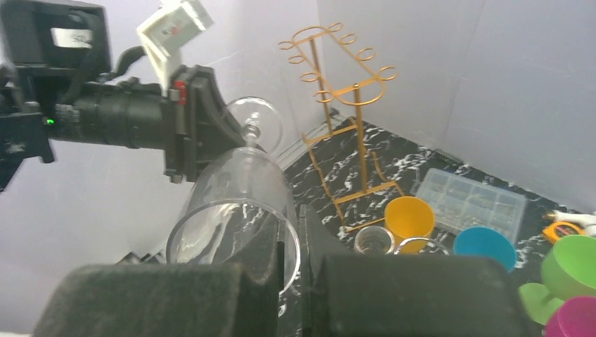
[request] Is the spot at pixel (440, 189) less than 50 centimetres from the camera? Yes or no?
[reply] no
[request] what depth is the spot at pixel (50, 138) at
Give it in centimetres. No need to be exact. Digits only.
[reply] 27
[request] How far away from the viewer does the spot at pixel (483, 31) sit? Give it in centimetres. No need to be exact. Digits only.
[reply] 57
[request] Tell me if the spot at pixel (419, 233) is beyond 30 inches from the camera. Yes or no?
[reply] no
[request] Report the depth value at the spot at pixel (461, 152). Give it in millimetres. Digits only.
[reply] 768
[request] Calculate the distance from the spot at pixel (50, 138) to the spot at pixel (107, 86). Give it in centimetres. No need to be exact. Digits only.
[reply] 7
